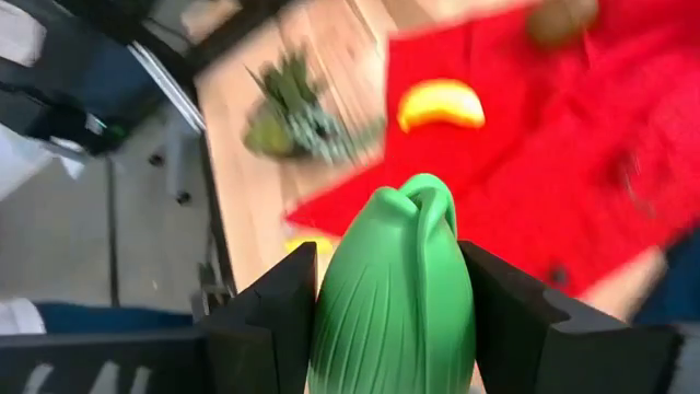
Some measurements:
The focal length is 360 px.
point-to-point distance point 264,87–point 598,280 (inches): 15.1
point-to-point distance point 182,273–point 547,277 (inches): 70.5
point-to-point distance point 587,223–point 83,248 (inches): 107.4
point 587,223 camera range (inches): 12.4
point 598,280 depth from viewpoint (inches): 11.8
